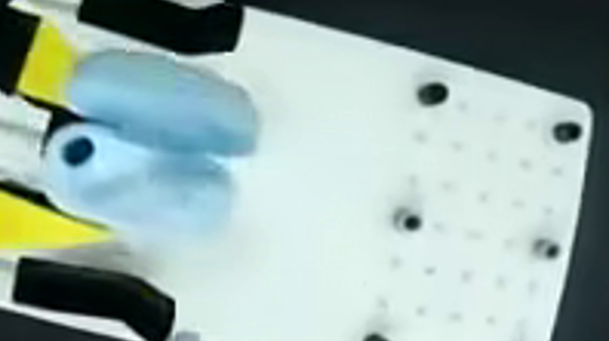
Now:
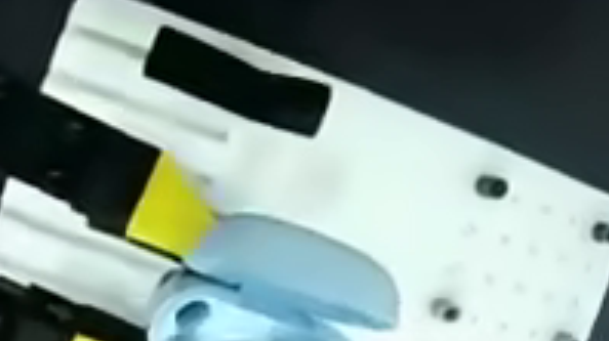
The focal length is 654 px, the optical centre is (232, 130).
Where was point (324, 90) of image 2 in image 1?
[236, 12]
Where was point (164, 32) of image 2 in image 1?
out of view
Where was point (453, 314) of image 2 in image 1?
[415, 224]
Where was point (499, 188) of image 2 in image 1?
[440, 94]
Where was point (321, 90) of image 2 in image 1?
[233, 12]
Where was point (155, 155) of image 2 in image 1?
[37, 19]
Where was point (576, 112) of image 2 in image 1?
[514, 19]
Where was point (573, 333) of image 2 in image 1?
[553, 239]
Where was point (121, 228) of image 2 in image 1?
[15, 83]
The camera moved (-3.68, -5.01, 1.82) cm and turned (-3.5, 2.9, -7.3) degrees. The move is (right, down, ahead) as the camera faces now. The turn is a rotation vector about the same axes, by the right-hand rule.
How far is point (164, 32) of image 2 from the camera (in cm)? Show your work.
In image 1: out of view, so can't triangulate
Depth ≈ 23.8 cm
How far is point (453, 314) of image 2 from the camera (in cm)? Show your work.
In image 1: (415, 224)
Lens distortion: too large to triangulate
Depth ≈ 27.6 cm
